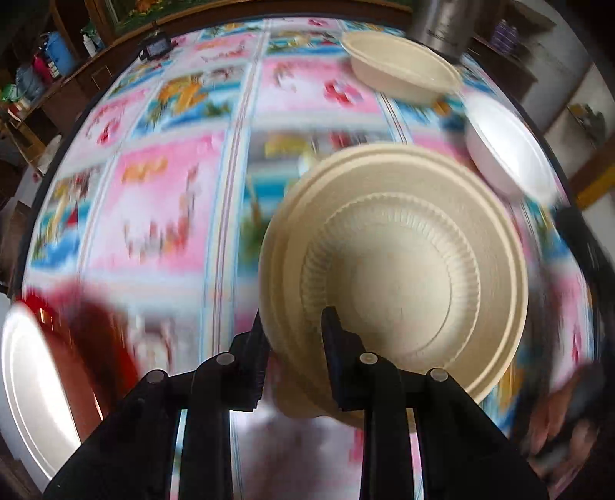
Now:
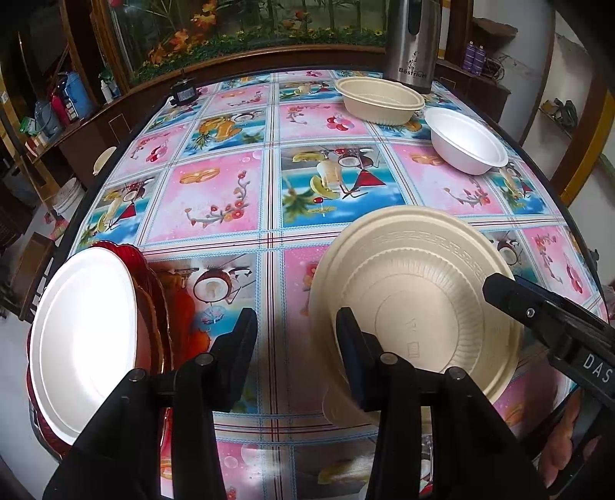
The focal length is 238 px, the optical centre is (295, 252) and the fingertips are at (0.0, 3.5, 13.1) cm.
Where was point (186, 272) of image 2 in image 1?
[124, 328]
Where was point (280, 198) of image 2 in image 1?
[238, 217]
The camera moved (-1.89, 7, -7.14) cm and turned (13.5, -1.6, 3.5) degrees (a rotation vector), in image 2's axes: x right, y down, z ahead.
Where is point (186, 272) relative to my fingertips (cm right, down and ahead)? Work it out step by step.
Match in image 1: (124, 328)
Lens distortion: too large to triangulate
Depth by eye ≈ 18.8 cm
Right of the camera ≈ -9.4 cm
Down from the camera ≈ 1.8 cm
Offset = (right, down, depth) - fingertips = (-9.4, 1.8, 18.8) - (0.0, 3.5, 13.1) = (-9.4, -1.7, 5.7) cm
Between the fingers? no
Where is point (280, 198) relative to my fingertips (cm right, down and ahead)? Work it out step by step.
Match in image 1: (238, 217)
Lens distortion: small
With the camera's turn undone = (238, 217) rotated by (-13.5, 1.6, -3.5) degrees = (245, 277)
Disparity in y = 277 - 198 = 79 px
Pixels from centre = 277 - 252 = 25 px
Depth = (focal length × move down - pixels from centre × move ahead) / disparity = (238 × 7 - 25 × (-7.14)) / 79 = (1666 - (-178.5)) / 79 = 1844.5 / 79 = 23.3 cm
Right of the camera ≈ -1.6 cm
Down from the camera ≈ -5.4 cm
Offset = (right, down, depth) - fingertips = (-1.6, -5.4, 23.3) - (0.0, 3.5, 13.1) = (-1.6, -8.9, 10.2) cm
Between the fingers? no
